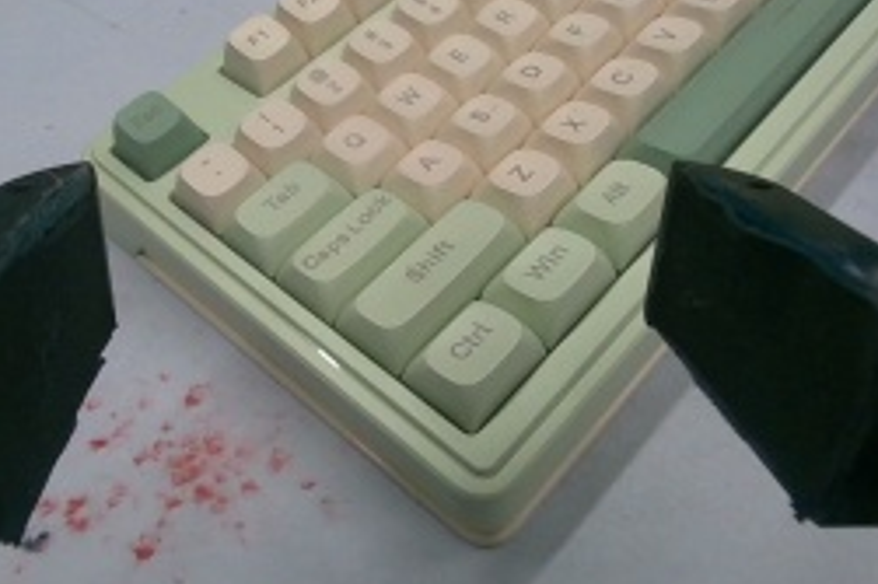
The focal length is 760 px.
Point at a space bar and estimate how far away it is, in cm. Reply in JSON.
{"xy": [746, 75], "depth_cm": 17.3}
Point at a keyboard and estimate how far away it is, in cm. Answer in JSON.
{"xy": [645, 5], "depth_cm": 19.3}
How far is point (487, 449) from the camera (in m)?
0.136
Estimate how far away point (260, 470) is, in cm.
16.6
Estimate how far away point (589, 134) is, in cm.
16.8
